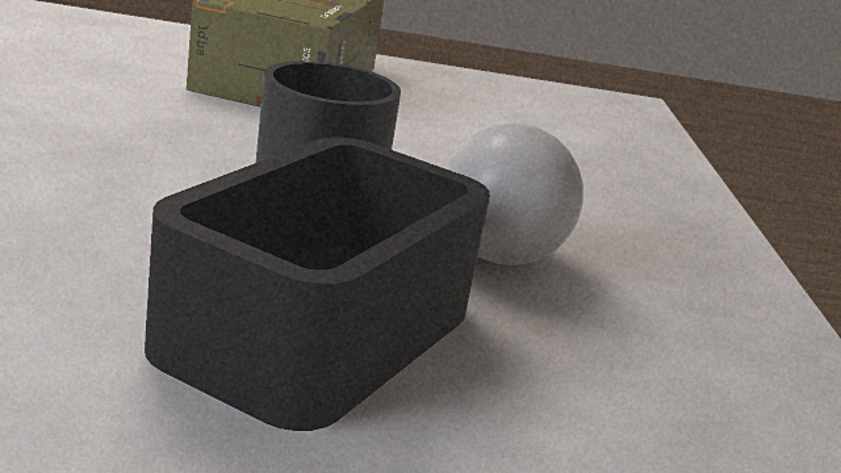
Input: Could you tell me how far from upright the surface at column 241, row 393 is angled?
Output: 0°
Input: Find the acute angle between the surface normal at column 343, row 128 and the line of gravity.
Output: 90°
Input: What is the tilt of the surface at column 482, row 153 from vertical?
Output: 43°
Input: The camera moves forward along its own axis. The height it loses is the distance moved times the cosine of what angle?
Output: 66°
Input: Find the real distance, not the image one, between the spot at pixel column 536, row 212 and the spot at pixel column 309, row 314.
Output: 0.158 m
